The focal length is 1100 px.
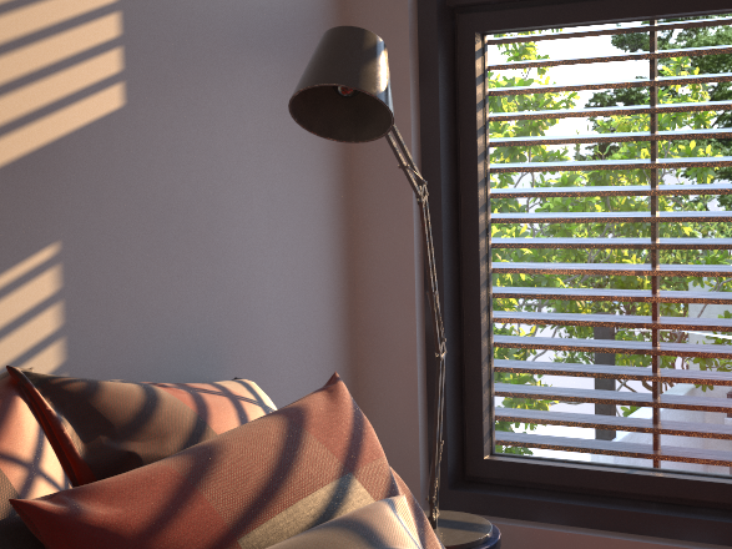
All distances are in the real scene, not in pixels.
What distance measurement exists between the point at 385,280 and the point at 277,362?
1.41ft

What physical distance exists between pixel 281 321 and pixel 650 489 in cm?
105

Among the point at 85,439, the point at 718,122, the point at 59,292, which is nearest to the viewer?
the point at 85,439

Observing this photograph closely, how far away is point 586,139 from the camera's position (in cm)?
289

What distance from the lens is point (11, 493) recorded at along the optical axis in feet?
5.31

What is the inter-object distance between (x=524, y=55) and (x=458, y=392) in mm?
948

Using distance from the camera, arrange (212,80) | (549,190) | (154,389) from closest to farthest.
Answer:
1. (154,389)
2. (212,80)
3. (549,190)

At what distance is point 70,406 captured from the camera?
1875 mm

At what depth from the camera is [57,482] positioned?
174 cm

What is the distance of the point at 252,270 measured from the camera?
2.68 metres

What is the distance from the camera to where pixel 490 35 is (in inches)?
118

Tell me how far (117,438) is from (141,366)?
0.50 m

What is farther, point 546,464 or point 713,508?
point 546,464

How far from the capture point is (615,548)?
109 inches

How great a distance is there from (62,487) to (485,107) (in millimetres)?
1707

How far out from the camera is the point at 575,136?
9.53ft

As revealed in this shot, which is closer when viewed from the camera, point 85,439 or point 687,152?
point 85,439

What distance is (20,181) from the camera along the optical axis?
6.82ft

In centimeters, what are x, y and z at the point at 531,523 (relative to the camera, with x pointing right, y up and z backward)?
(44, -66, -291)

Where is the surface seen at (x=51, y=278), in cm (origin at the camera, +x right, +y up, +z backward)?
(-59, -1, -215)

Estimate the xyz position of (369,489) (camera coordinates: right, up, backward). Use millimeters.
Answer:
(7, -362, -1864)

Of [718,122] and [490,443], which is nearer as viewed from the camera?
[718,122]

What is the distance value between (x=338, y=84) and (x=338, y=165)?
3.51ft
